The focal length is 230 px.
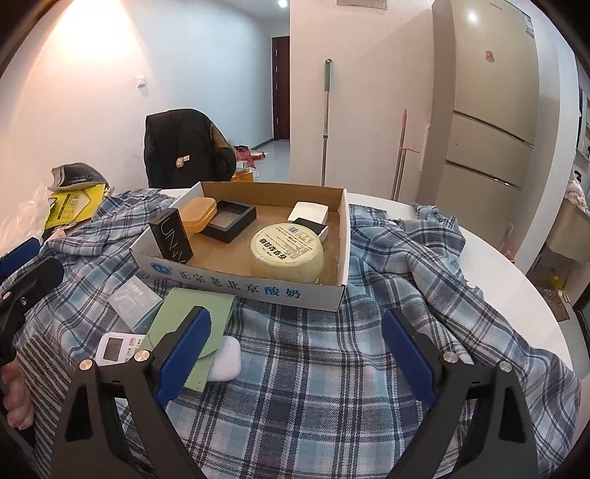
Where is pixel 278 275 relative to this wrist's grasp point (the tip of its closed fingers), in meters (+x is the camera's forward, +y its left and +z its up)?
(0.061, 0.014, 0.012)

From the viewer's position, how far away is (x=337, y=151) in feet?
4.703

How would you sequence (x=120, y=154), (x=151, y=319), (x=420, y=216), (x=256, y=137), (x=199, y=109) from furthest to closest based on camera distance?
(x=256, y=137) → (x=199, y=109) → (x=120, y=154) → (x=420, y=216) → (x=151, y=319)

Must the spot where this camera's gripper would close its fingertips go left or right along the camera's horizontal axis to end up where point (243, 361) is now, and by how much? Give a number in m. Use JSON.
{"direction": "left", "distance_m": 0.042}

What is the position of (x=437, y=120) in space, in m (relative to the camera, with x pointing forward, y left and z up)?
(0.938, -0.803, 0.705)

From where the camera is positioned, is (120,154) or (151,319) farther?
(120,154)

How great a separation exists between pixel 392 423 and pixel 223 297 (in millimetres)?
174

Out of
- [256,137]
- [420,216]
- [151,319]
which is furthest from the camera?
[256,137]

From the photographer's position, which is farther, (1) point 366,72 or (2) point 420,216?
(1) point 366,72

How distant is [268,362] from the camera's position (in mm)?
166

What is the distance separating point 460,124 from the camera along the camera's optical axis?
699 millimetres

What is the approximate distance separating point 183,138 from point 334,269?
1.386 metres

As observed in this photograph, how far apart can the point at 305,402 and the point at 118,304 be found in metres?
0.202

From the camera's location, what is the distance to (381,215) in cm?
33.7

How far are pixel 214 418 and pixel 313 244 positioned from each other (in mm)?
172

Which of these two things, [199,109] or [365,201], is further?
[199,109]

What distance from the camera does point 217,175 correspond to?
1.362 metres

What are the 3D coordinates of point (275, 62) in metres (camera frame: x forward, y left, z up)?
(3.161, 0.339, 3.410)

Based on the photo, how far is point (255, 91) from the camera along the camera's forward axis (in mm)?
3049

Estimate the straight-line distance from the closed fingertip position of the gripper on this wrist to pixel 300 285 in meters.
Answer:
0.058

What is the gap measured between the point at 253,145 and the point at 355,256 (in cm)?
371.3

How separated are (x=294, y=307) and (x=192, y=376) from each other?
114 millimetres

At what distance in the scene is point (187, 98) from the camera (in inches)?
72.25

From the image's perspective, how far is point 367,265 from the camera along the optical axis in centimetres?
24.8

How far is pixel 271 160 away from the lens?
119.88 inches

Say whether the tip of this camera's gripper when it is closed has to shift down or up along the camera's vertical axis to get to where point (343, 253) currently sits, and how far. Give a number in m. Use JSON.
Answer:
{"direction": "up", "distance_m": 0.030}

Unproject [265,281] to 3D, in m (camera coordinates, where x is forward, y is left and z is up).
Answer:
(0.190, 0.024, -0.030)
